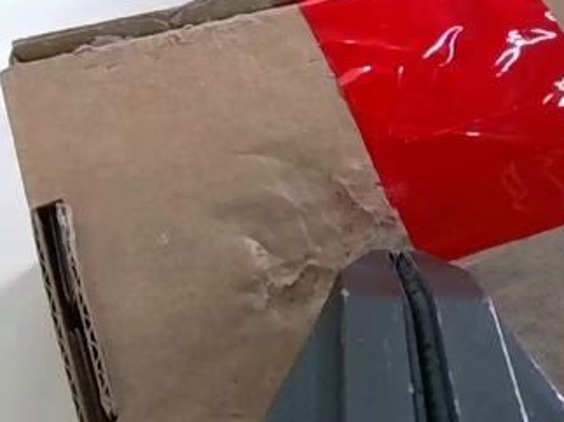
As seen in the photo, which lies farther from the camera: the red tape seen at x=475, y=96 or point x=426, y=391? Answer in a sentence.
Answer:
I think the red tape seen at x=475, y=96.
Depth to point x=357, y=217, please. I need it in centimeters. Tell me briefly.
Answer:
Around 11.4 cm.
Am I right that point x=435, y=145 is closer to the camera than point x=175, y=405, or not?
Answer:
No.
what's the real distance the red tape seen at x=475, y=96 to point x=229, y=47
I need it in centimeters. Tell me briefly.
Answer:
Roughly 4.7 cm in a straight line.
